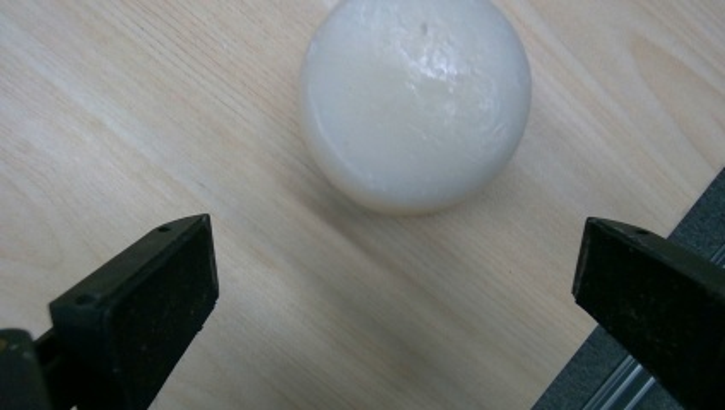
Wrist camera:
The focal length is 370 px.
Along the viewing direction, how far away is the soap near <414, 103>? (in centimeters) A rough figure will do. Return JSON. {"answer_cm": 10}
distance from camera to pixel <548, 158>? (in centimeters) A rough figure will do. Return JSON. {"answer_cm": 14}
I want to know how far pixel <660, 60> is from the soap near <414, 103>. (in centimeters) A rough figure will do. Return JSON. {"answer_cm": 11}
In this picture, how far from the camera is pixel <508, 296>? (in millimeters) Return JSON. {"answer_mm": 139}
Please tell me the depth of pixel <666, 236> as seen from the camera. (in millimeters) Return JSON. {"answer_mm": 141}
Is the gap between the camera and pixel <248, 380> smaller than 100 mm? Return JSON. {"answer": false}
